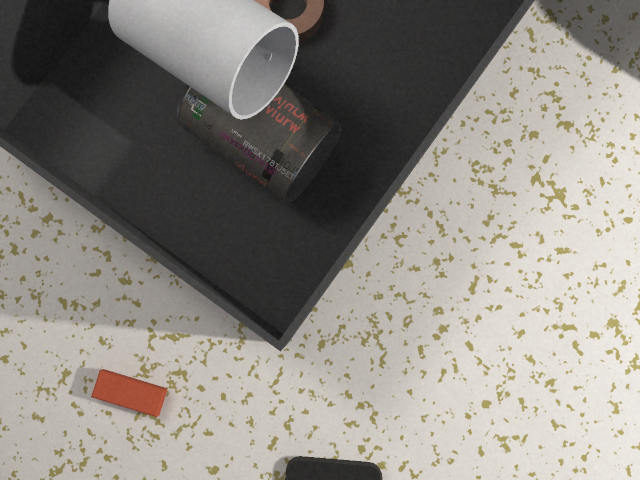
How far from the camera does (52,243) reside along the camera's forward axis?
1.922 ft

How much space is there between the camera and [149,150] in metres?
0.592

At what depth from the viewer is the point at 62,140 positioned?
59.2 centimetres

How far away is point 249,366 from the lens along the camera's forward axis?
577 millimetres

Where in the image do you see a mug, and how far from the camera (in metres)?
(213, 47), 0.449 metres

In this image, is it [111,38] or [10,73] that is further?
[111,38]

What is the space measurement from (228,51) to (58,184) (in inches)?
5.63

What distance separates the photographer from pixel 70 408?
57.2 centimetres

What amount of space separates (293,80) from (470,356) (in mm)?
271

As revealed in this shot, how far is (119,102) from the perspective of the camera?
0.596 metres

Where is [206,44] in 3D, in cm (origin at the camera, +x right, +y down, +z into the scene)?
(-7.2, -12.4, 45.1)

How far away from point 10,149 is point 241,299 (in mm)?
208

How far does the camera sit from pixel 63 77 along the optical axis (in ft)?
1.961

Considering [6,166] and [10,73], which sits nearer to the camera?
[10,73]

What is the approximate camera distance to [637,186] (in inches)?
23.42

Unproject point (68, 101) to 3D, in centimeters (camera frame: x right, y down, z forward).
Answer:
(-21.0, -11.6, 59.5)

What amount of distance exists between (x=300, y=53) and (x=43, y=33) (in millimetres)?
204
